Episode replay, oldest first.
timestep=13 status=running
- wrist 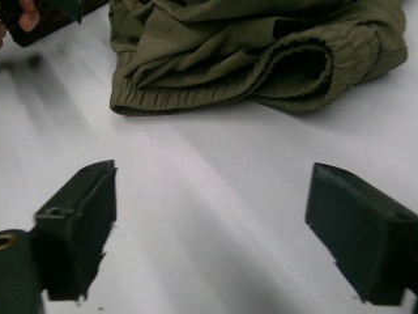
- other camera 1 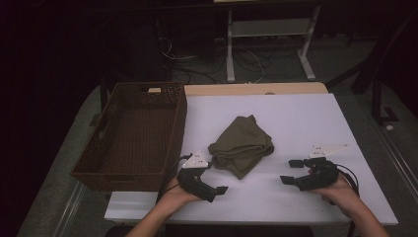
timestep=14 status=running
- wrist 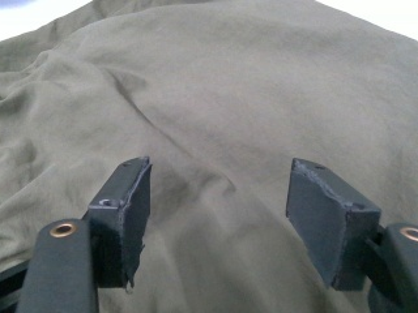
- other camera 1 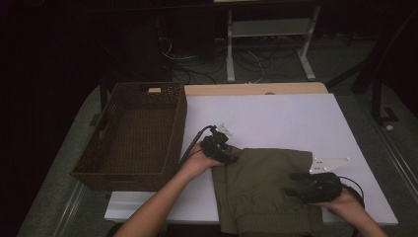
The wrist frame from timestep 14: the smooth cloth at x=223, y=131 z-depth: 137 millimetres.
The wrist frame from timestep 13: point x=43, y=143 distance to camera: 215 millimetres.
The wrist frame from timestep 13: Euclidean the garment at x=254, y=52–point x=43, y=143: 172 millimetres.
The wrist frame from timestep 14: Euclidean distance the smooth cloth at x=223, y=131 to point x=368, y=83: 86 millimetres.
